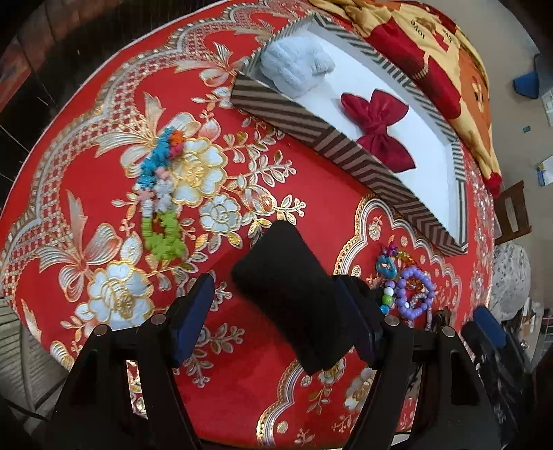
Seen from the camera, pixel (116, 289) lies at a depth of 11.1 centimetres.
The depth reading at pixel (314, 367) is 12.7 centimetres.
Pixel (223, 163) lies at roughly 14.8 centimetres from the camera.
